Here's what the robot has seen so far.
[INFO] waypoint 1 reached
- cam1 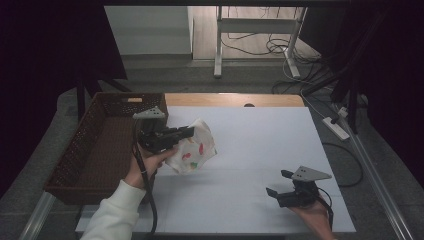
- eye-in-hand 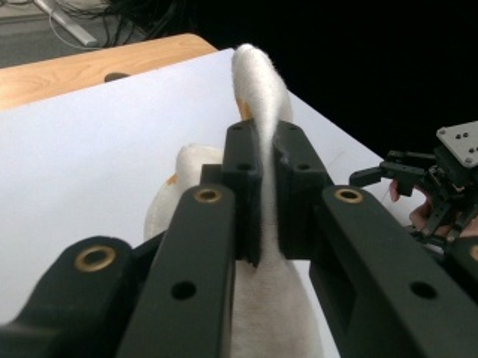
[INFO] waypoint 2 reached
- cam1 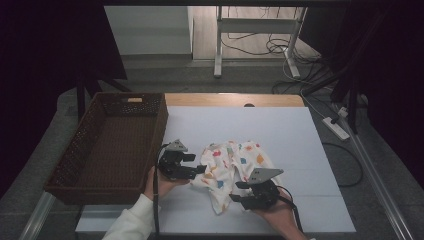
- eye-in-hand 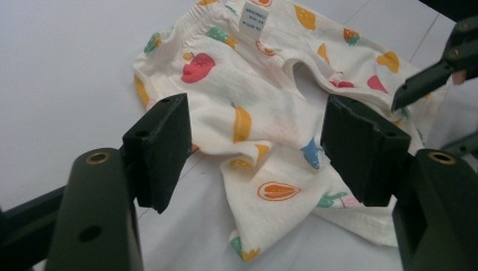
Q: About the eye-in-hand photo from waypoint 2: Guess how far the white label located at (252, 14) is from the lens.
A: ~7.9 inches.
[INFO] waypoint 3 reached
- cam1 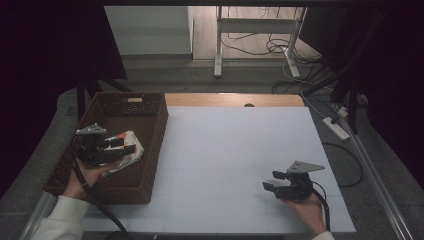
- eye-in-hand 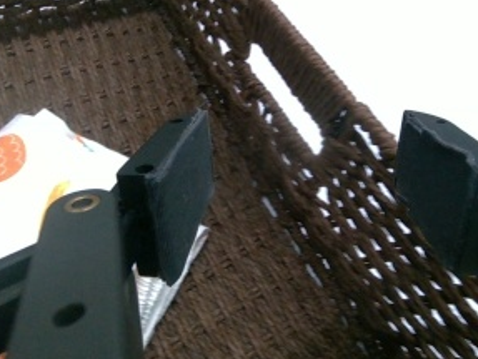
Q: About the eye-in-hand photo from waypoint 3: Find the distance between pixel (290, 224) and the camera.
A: ~9.1 inches.
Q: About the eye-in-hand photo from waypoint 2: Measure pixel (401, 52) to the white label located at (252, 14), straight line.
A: ~8.8 inches.
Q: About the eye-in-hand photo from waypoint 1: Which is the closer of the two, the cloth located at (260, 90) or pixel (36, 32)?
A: The cloth located at (260, 90).
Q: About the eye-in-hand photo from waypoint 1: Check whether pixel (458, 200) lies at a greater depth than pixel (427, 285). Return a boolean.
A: True
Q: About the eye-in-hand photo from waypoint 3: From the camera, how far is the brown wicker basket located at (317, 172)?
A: ~7.4 inches.
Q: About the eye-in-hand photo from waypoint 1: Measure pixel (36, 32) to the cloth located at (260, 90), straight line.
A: ~71.4 inches.
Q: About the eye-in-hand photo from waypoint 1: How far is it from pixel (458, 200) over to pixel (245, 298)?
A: ~13.1 inches.
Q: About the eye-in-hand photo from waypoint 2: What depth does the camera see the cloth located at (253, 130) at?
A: ~7.0 inches.
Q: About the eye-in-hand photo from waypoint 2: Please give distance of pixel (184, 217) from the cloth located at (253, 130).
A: ~3.0 inches.
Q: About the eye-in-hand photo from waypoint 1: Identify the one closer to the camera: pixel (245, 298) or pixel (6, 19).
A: Pixel (245, 298).
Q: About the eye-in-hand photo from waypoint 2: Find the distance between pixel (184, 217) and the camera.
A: ~5.9 inches.
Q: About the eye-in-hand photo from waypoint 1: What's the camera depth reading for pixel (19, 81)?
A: ~16.4 inches.
